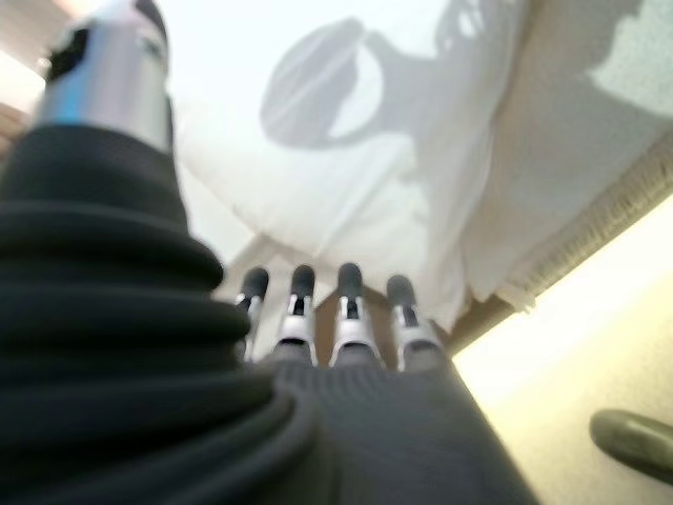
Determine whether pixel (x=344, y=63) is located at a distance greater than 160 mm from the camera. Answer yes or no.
yes
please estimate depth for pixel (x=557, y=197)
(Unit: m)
0.305 m
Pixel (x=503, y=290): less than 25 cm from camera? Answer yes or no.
no
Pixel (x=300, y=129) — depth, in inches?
12.0 in
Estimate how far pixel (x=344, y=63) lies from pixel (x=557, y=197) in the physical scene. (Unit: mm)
243 mm
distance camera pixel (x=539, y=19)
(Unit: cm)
28.1 cm
